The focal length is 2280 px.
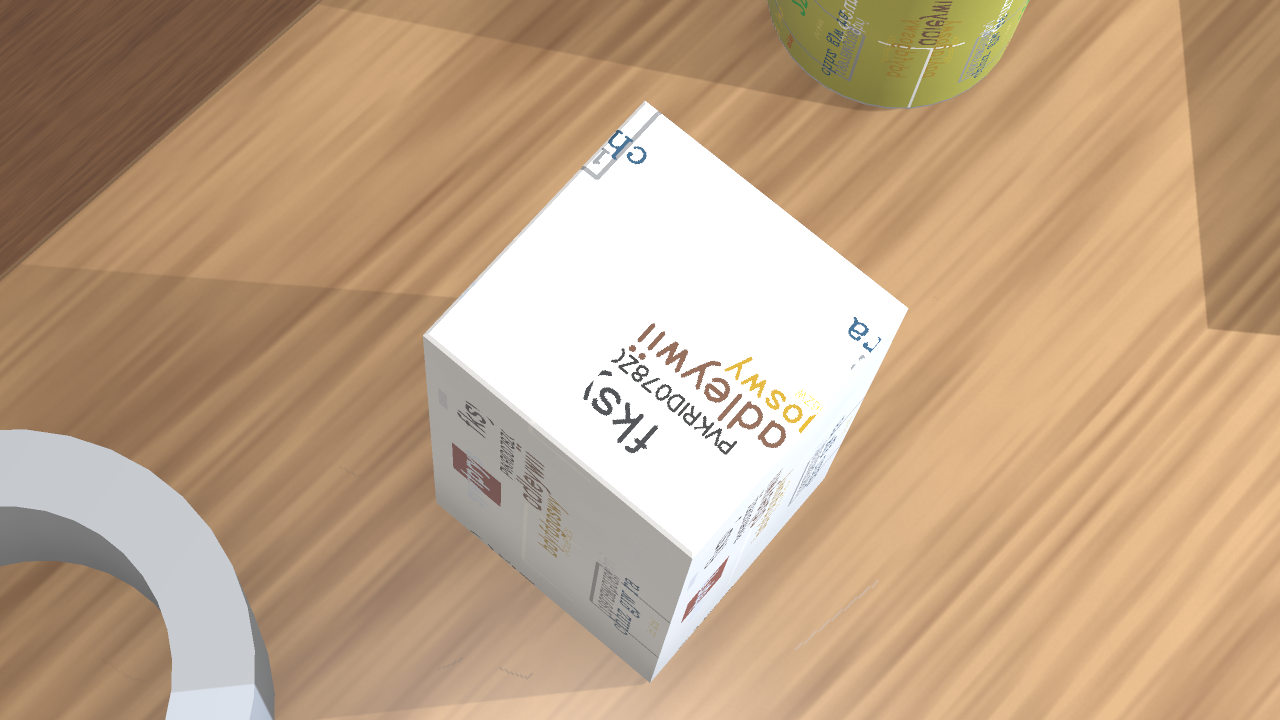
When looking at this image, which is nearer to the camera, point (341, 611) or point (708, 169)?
point (708, 169)

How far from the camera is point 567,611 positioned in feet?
1.77

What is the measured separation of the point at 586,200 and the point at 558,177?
0.439 ft

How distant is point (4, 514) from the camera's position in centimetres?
49.9

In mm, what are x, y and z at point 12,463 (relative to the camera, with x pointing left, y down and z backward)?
(137, 23, -496)

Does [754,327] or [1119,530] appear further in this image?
[1119,530]

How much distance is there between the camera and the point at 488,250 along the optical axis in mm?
571

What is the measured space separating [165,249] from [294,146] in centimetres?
4.2

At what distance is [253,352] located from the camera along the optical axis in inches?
21.99

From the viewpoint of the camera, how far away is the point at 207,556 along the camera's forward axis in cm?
49.2

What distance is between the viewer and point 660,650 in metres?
0.50

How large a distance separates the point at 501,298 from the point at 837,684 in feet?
0.50

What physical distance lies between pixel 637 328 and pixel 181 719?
13.3 cm

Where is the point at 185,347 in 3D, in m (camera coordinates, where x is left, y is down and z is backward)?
(0.111, -0.003, -0.558)

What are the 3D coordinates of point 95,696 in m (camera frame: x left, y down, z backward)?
(0.126, 0.078, -0.529)

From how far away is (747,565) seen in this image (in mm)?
541

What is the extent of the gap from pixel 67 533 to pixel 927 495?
20.4cm

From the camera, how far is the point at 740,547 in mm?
493

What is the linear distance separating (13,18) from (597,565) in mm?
1028

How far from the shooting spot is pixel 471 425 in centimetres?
46.4

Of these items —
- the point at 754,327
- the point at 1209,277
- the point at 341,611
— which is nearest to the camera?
the point at 754,327

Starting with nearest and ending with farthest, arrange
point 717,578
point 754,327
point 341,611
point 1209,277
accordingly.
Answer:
point 754,327
point 717,578
point 341,611
point 1209,277

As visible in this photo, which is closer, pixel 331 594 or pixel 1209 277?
pixel 331 594
